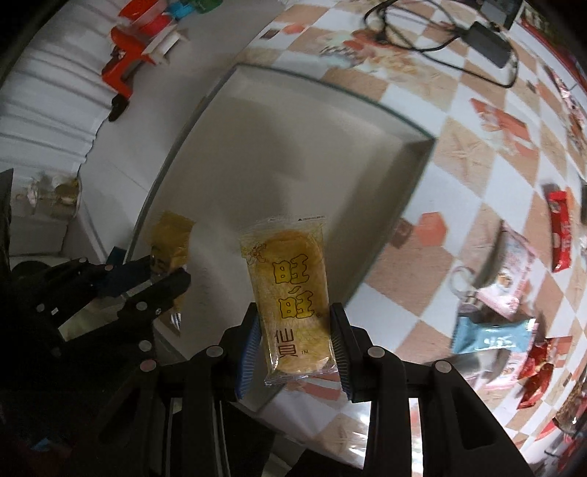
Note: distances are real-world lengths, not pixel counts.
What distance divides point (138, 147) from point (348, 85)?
4.363 feet

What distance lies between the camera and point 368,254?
0.18 meters

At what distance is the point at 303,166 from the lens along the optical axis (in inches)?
7.57

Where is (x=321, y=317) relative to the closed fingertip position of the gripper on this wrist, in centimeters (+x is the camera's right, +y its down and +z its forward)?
(1.3, -0.2, -1.6)

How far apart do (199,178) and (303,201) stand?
116mm

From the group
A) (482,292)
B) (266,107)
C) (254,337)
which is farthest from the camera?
(266,107)

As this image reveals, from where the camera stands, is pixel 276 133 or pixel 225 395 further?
pixel 276 133

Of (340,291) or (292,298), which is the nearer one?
(292,298)

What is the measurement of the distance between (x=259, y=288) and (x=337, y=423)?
7.70 inches

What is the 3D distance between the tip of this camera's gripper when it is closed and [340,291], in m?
0.07

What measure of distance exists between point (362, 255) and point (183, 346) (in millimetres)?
210

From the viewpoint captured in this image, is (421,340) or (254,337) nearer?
(254,337)

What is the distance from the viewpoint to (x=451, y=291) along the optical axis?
167 mm

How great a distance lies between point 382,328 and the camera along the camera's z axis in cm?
18.3

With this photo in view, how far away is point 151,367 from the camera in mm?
62

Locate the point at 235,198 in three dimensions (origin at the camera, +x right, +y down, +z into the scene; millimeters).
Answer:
(-57, -50, 207)

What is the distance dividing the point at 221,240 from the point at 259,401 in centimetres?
16.9

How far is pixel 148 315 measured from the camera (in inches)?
4.25

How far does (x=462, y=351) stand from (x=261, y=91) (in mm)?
333

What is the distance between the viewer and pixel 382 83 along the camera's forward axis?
6.82 inches

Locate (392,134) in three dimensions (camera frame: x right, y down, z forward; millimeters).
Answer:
(87, -104, 171)

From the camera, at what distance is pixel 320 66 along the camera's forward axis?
0.19 m

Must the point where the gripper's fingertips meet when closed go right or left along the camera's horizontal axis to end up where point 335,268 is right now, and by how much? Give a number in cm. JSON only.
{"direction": "right", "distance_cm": 3.2}

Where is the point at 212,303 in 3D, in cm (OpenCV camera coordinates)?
(-8.4, 5.4, 21.4)

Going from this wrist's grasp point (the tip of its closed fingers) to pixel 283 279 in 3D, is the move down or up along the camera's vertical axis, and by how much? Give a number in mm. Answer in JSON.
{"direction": "up", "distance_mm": 22}

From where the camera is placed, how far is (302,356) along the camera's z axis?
0.371ft

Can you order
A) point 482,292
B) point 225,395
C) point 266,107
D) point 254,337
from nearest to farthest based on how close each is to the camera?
point 225,395 → point 254,337 → point 482,292 → point 266,107
